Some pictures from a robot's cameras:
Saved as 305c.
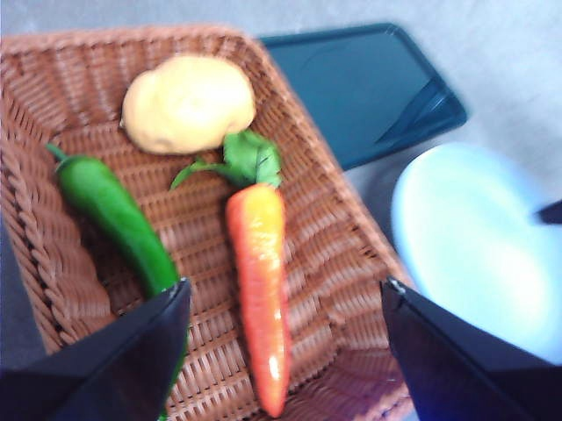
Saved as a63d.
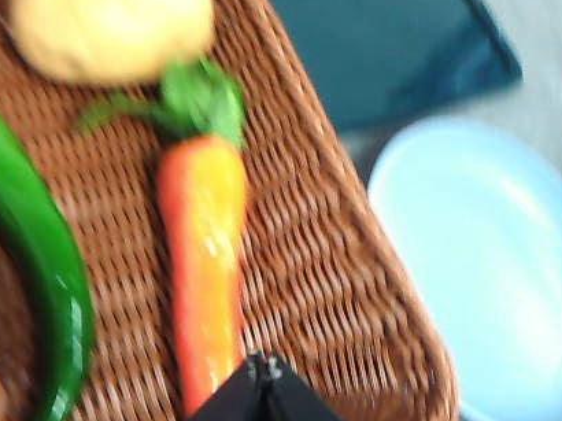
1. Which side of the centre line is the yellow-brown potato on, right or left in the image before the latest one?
left
